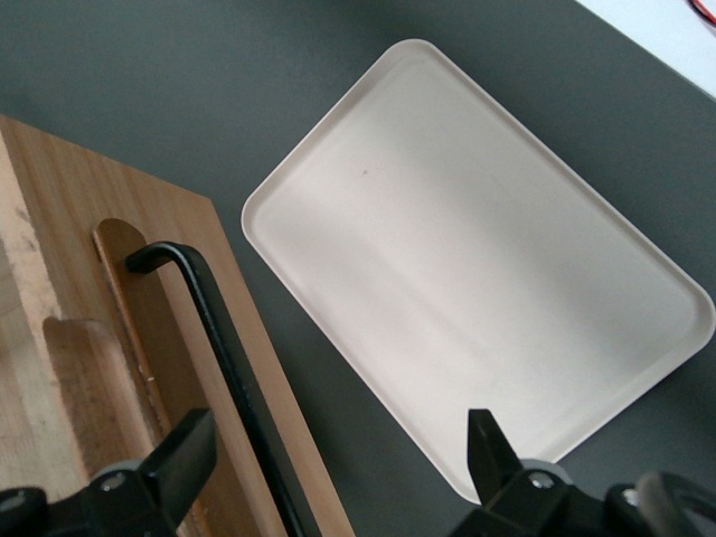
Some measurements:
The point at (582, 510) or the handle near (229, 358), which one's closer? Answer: the point at (582, 510)
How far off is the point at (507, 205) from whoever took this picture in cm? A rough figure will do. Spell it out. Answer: forty centimetres
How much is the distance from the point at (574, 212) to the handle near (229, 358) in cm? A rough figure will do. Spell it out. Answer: thirty-four centimetres
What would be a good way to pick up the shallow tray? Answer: Grip it by its raised rim
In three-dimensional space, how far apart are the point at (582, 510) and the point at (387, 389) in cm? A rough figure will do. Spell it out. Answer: thirty-three centimetres
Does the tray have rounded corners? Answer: Yes, it does
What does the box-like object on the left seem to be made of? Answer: Wood
